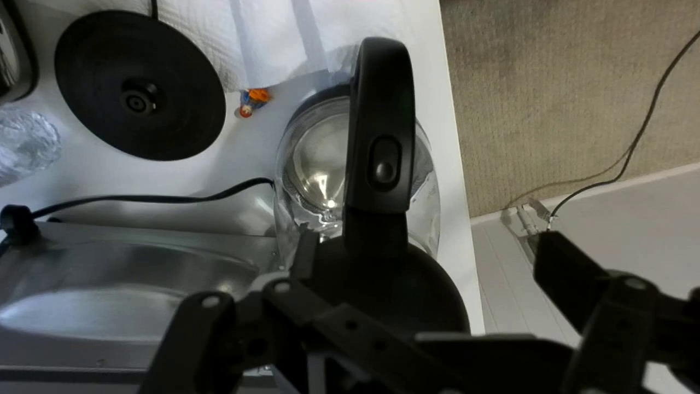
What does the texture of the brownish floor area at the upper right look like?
It looks like short, slightly ribbed carpet.

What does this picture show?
A view from above of a clear kettle with a black handle near the edge of a white counter, with a round black base, a metal basin and dark gripper parts also in view.

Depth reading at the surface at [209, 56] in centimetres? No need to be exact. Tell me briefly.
Estimated at 36 centimeters.

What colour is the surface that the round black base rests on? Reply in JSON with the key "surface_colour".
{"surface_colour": "white"}

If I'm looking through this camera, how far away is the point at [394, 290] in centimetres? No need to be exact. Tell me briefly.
22 centimeters.

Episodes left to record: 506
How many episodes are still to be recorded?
506 episodes

